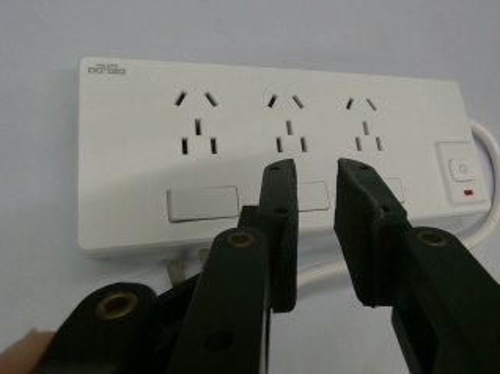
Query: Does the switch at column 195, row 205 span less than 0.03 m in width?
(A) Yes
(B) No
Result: A
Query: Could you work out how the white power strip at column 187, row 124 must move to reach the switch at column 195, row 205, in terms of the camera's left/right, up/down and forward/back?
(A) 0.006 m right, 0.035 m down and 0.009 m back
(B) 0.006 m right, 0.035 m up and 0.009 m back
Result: A
